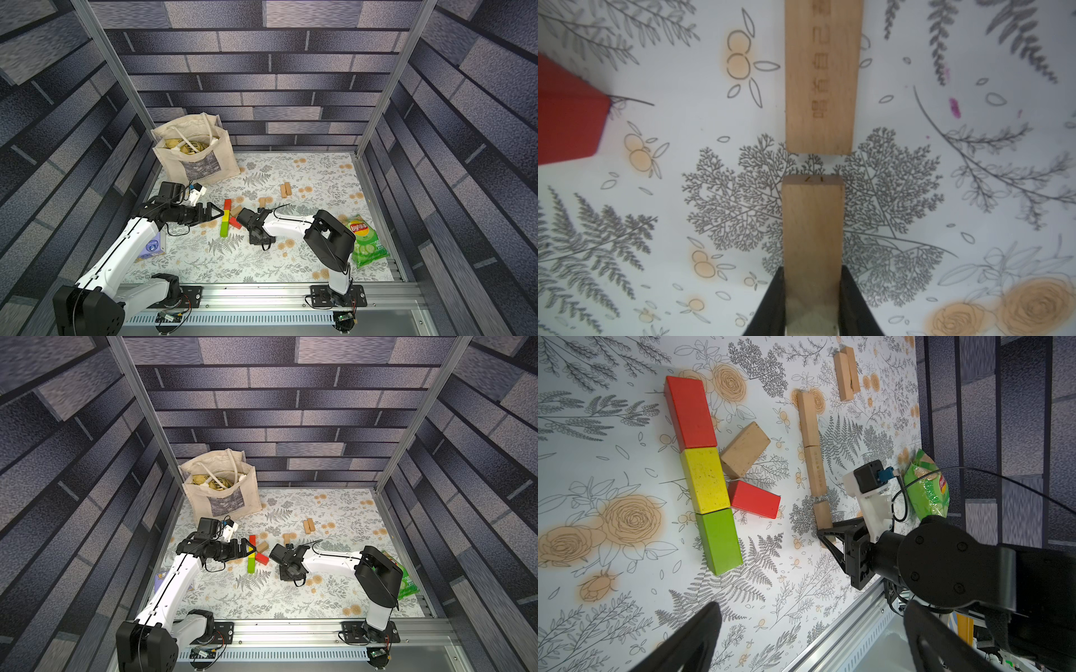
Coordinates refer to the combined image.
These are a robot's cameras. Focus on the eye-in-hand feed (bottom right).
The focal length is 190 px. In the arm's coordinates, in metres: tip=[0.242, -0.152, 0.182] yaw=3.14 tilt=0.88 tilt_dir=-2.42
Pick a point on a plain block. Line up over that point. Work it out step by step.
Plain block: pixel (744, 448)
Spot straight below the gripper: (721, 562)
Offset right in the image ≈ 0.019 m
Offset up in the image ≈ 0.115 m
Image right, in the arm's axes = (cos(yaw), sin(yaw)) = (cos(3.14), sin(3.14)) = (-1.000, 0.002)
Image up, in the arm's axes = (-sin(yaw), cos(yaw)) = (-0.002, -1.000)
Move = offset right · image right + offset up · image up = 0.019 · (-1.000, 0.002) + 0.115 · (-0.002, -1.000) = (-0.019, -0.115) m
Target = tip + move = (0.242, -0.152) + (-0.019, -0.115) = (0.223, -0.267) m
Distance to move = √((-0.019)² + (-0.115)²) = 0.117 m
Already lined up (within 0.02 m)? 0.117 ≥ 0.02, so no
